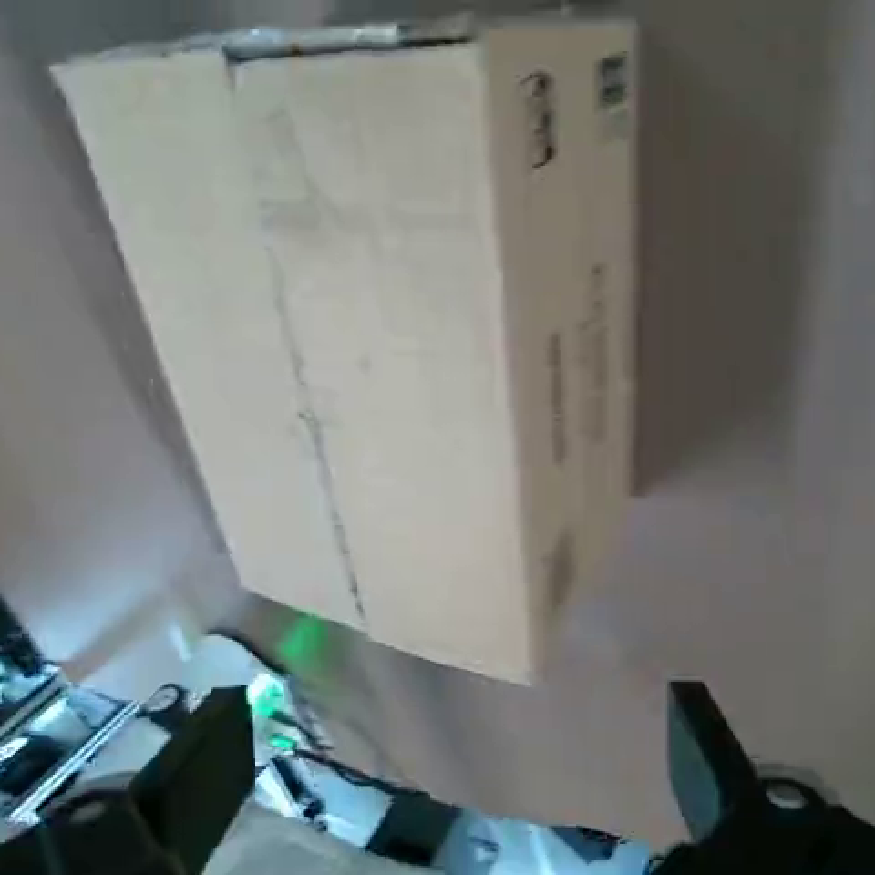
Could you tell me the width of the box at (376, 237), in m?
Around 0.297 metres.

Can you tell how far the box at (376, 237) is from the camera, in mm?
Around 306 millimetres.

